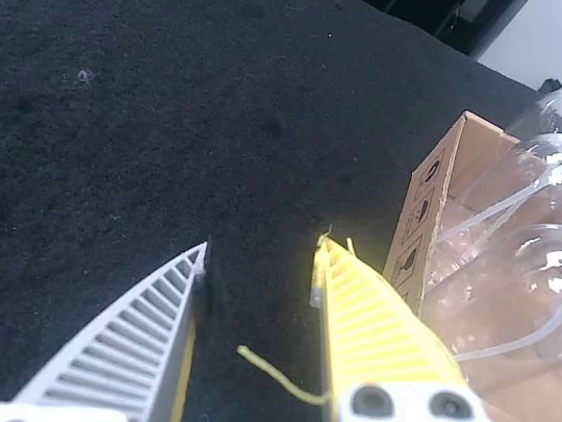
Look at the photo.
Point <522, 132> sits 212 mm from the camera.
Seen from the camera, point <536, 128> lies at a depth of 201 mm.
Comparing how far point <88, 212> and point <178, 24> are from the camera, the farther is point <178, 24>.
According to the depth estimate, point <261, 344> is 191 mm from the camera.
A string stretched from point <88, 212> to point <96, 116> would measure 56 mm.
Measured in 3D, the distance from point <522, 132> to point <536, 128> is 11 mm.
